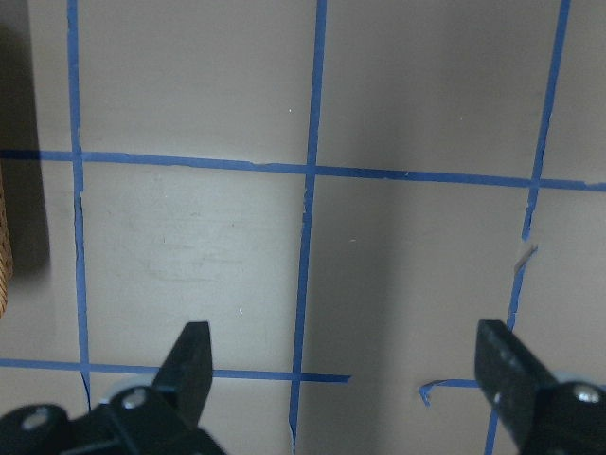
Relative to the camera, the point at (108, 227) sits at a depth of 46 centimeters.
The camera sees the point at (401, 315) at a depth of 49 centimeters.
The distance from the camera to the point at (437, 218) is 47 centimeters.
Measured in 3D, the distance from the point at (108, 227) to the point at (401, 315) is 33 centimeters.
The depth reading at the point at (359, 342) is 49 centimeters.
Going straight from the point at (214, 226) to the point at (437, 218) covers 24 centimeters.
